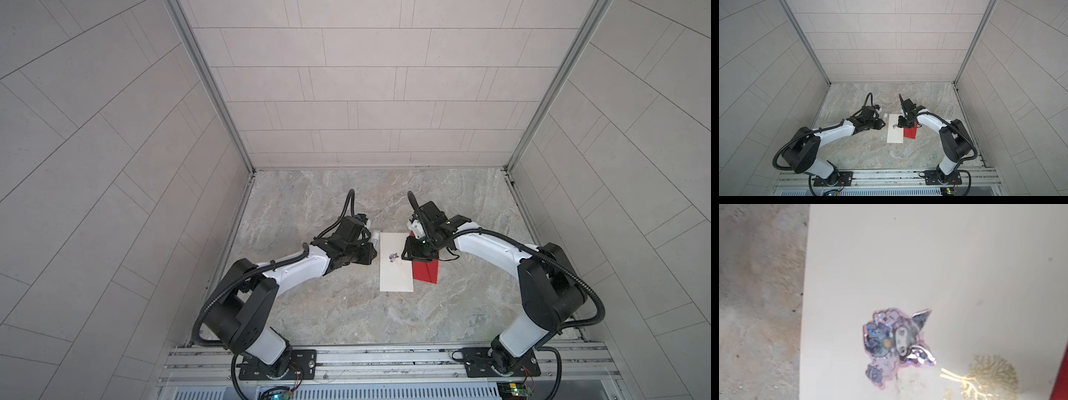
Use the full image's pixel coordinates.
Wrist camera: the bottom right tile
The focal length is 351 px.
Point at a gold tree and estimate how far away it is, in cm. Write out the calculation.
Position in the image: (990, 386)
Opposite edges: (964, 399), (1009, 363)
Apparent span = √((1009 − 964)² + (399 − 363)²) = 58 px
Actual span ≈ 2.2 cm
Distance from the camera = focal length × actual span ÷ apparent span = 351 × 2.2 ÷ 58 = 13.3 cm
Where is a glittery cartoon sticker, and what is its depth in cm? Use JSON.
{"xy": [896, 345], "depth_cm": 14.7}
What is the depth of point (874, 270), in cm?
14.4
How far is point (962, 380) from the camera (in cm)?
13.6
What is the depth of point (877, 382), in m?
0.157
